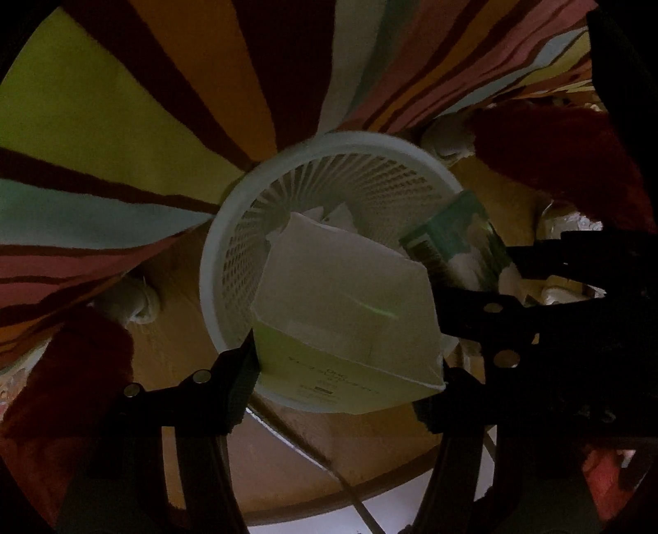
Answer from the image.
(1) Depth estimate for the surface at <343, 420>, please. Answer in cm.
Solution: 53.1
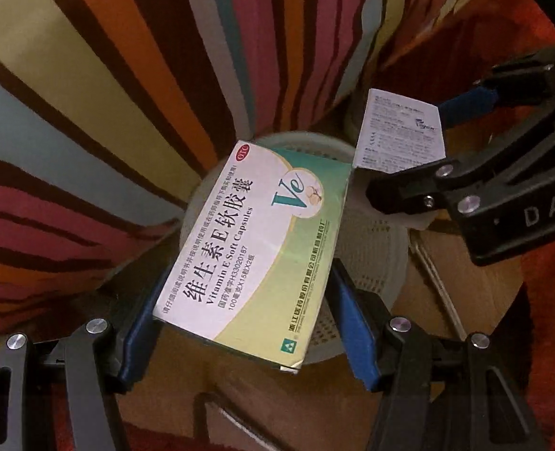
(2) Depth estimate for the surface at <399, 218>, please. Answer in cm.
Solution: 12.5
